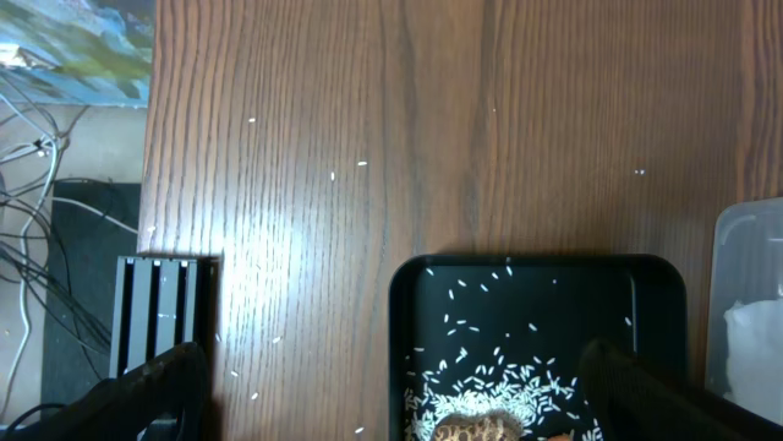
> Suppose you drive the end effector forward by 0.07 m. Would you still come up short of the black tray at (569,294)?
yep
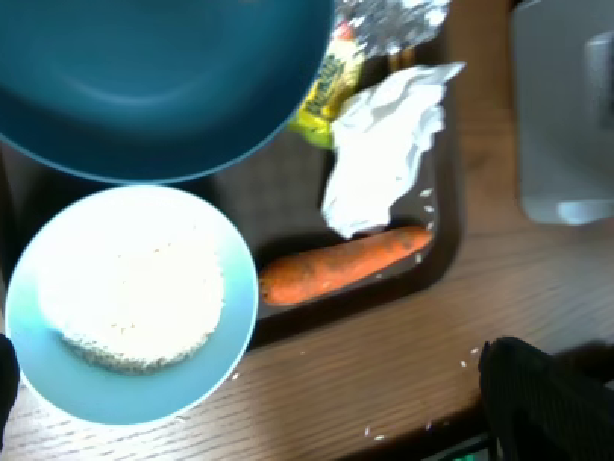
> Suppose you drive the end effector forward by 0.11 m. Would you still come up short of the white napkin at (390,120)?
yep
